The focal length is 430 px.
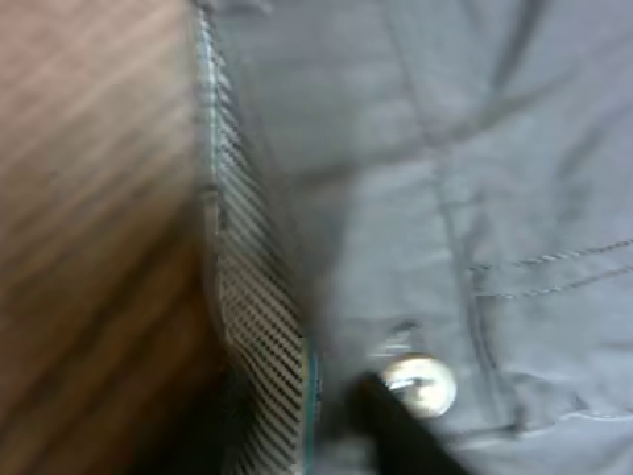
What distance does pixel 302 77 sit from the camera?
0.325ft

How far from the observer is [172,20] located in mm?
92

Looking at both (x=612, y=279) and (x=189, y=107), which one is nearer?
(x=189, y=107)

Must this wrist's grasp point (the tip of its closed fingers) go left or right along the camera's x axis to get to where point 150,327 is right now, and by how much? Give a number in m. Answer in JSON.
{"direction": "left", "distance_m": 0.034}

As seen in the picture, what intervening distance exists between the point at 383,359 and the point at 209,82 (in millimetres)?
77

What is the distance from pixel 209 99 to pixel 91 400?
72 mm

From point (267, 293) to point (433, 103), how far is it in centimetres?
6.2

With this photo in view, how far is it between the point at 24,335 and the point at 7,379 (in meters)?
0.010

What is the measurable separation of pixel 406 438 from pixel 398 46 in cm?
8.6

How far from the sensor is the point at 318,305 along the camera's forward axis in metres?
0.102

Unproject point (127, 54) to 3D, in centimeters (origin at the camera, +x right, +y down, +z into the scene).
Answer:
(-4.1, -3.9, 9.0)

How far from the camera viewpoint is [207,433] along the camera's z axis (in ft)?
0.220

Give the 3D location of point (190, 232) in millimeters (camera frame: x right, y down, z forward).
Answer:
(-29, -1, 96)

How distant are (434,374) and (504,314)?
2.5cm

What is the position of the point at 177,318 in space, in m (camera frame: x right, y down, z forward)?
(-0.032, 0.019, 0.097)

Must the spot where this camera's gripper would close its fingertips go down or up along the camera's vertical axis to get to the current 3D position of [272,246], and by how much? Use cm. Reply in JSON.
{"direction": "up", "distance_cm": 3.2}

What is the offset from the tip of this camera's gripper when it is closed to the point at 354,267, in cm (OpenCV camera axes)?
(1.3, -2.7, 1.1)

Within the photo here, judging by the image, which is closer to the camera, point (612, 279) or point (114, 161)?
point (114, 161)

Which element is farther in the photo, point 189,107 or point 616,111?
point 616,111

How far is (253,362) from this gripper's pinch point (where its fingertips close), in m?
0.012

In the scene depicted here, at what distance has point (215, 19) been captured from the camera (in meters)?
0.091

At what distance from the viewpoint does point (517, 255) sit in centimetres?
11.7

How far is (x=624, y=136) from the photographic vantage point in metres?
0.121

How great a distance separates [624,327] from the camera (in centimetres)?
12.7

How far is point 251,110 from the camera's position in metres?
0.097
